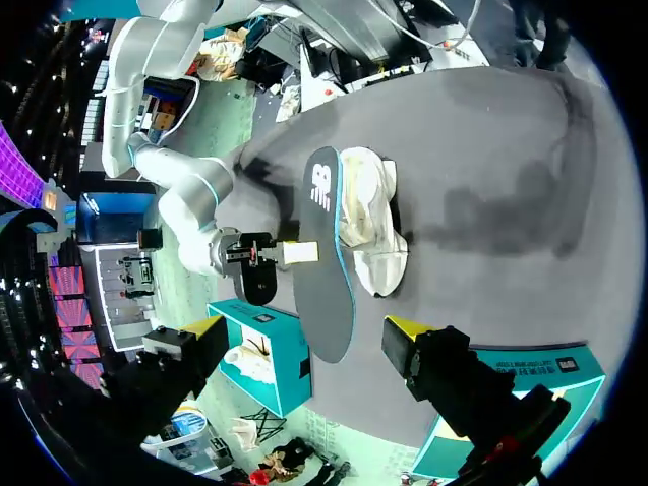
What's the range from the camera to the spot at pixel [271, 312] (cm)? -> I'd estimate 63.9 cm.
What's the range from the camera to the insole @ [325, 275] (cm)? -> I'd estimate 24.2 cm.
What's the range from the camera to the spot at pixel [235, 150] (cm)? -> I'd estimate 77.8 cm.
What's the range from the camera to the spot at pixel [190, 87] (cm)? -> I'd estimate 336.2 cm.
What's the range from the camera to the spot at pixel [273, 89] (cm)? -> I'd estimate 165.2 cm.
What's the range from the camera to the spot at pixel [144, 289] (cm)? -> I'd estimate 472.5 cm.
